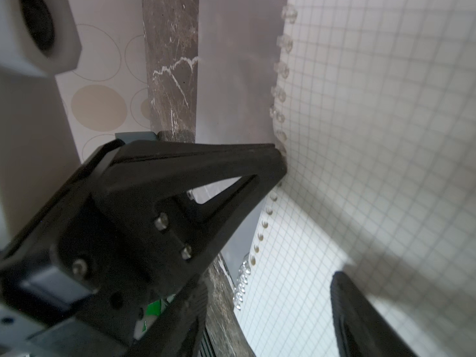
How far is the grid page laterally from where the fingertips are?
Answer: 4.5 centimeters to the right
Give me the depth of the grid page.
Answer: 6.2 centimeters
